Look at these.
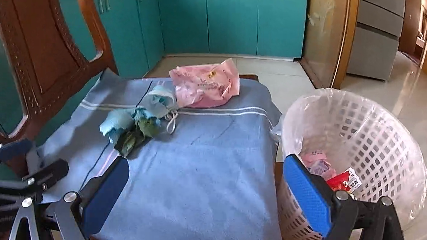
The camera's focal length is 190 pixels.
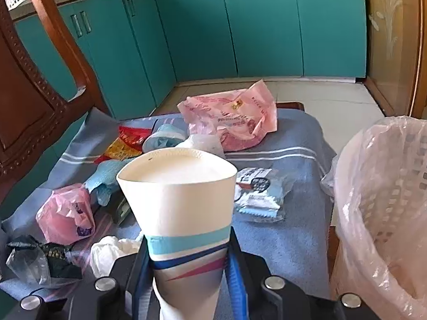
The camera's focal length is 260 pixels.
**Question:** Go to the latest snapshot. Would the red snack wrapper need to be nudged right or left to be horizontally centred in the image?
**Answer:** right

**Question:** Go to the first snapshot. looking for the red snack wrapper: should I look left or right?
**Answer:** right

